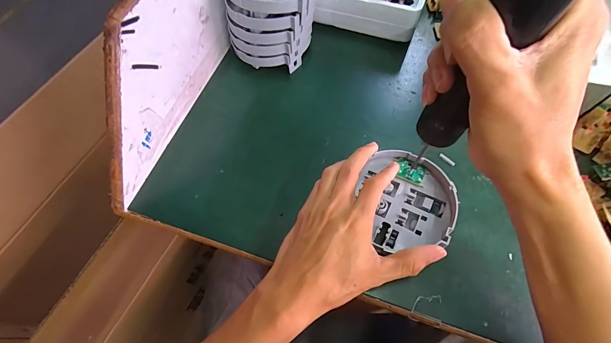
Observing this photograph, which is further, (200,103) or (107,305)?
(107,305)

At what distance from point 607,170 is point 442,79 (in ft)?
0.805

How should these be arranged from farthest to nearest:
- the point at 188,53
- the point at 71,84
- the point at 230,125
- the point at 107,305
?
1. the point at 71,84
2. the point at 107,305
3. the point at 230,125
4. the point at 188,53

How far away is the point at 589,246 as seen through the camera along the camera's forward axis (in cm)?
16.1

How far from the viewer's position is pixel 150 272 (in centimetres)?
55.0

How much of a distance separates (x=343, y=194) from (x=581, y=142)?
0.902 feet

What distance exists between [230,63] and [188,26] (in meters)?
0.081

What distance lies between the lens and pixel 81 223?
0.681 meters

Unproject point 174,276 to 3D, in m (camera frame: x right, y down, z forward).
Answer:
(-0.280, 0.225, 0.639)

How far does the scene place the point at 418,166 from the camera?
0.306m

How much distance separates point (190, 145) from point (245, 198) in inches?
5.16

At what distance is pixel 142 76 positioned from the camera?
0.935 ft

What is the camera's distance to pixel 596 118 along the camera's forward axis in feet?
1.046

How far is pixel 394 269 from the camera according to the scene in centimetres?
24.8

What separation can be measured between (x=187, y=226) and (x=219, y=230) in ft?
0.192

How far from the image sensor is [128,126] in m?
0.284

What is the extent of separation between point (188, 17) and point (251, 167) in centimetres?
21.8

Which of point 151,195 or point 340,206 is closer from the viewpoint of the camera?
point 340,206

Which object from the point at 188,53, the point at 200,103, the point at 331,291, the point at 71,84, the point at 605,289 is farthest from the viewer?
the point at 71,84

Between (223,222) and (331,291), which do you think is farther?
(223,222)

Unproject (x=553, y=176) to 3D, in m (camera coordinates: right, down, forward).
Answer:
(0.135, 0.003, 0.162)

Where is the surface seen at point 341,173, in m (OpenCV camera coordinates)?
(0.034, 0.002, 0.279)

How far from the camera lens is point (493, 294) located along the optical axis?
0.262m
